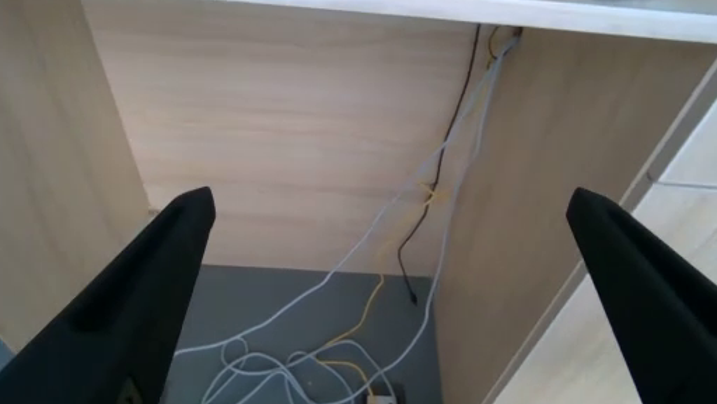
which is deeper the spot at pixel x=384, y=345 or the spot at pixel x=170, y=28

The spot at pixel x=384, y=345

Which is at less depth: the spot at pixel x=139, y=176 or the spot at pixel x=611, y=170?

The spot at pixel x=611, y=170

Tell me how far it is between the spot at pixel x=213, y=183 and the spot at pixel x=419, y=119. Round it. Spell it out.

Fifty-three centimetres

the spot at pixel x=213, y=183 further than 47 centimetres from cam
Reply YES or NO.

YES

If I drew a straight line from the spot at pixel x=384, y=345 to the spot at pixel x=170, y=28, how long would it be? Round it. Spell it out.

Eighty-nine centimetres

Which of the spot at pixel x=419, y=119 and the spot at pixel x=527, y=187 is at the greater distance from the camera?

The spot at pixel x=419, y=119

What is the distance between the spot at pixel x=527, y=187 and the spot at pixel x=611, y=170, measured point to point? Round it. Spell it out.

Twenty-two centimetres

